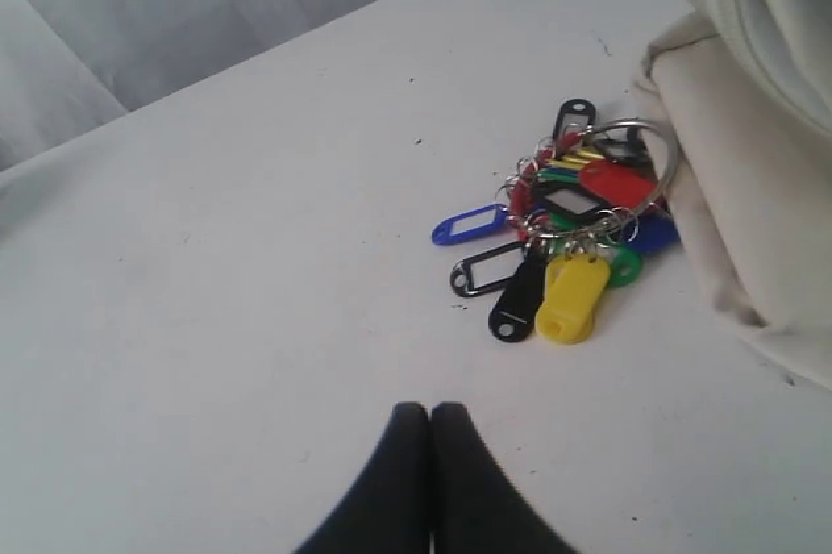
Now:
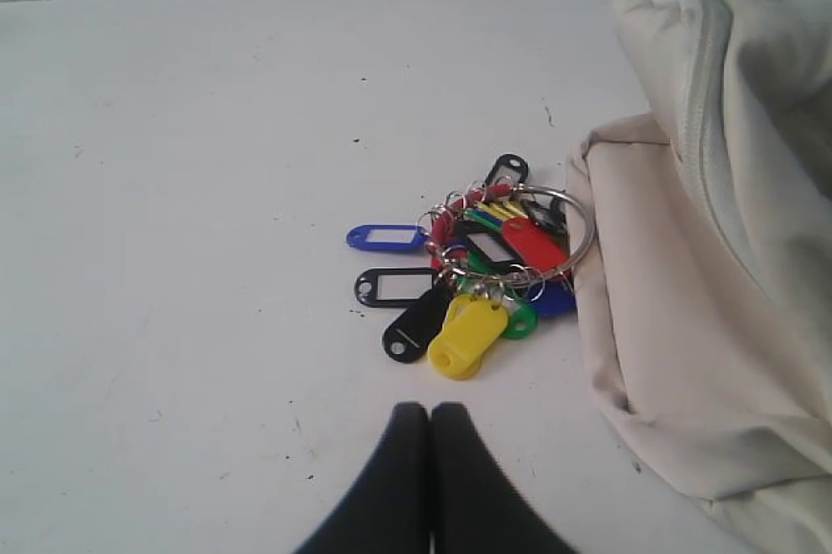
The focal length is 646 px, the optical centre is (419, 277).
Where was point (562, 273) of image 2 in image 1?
[653, 202]
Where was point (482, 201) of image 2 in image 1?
[553, 158]
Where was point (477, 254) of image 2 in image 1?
[560, 213]
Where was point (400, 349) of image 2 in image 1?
[509, 330]
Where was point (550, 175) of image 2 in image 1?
[619, 106]
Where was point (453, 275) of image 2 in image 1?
[542, 241]
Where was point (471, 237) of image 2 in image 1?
[550, 197]
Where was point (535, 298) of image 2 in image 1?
[631, 237]
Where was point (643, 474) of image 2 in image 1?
[797, 386]
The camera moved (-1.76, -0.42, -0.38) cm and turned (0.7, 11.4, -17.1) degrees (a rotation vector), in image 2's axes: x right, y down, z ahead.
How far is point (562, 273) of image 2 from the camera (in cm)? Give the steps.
Same point in image 1: (653, 202)
Lens distortion: small
Without the rotation = (653, 202) rotated by (-0.7, -11.4, 17.1) degrees = (527, 263)
Shift in x = 527 - 562 = -35 px
Pixels from centre = 527 - 419 = 108 px
Depth = (focal length · move right - pixels from centre · move ahead) / shift = (646 · (-1.76) - 108 · (-0.38)) / (-35) = (-1136.96 - (-41.04)) / (-35) = -1095.92 / (-35) = 31.3 cm
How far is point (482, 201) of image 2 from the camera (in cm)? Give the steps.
Same point in image 1: (553, 158)
Lens distortion: small
Without the rotation = (553, 158) rotated by (-0.7, -11.4, 17.1) degrees = (451, 194)
Shift in x = 451 - 482 = -31 px
Pixels from centre = 451 - 419 = 32 px
Depth = (focal length · move right - pixels from centre · move ahead) / shift = (646 · (-1.76) - 32 · (-0.38)) / (-31) = (-1136.96 - (-12.16)) / (-31) = -1124.8 / (-31) = 36.3 cm
